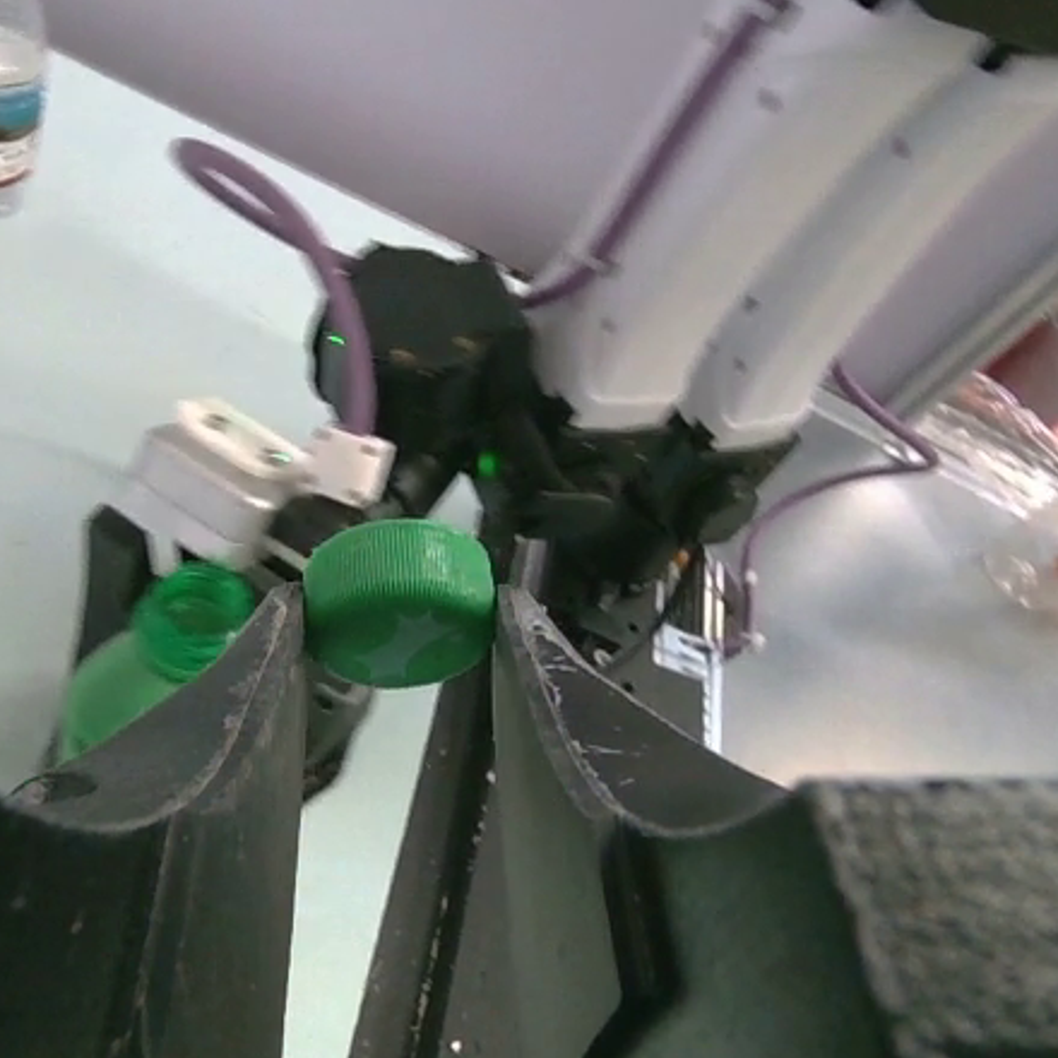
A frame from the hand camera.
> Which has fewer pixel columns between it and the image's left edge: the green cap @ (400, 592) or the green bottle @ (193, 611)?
the green bottle
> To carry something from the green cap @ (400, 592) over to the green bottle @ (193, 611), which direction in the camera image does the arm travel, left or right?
left
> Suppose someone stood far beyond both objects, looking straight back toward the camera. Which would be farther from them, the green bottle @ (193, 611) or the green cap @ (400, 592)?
the green cap
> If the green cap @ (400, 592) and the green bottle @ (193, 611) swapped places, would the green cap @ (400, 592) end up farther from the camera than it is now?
yes
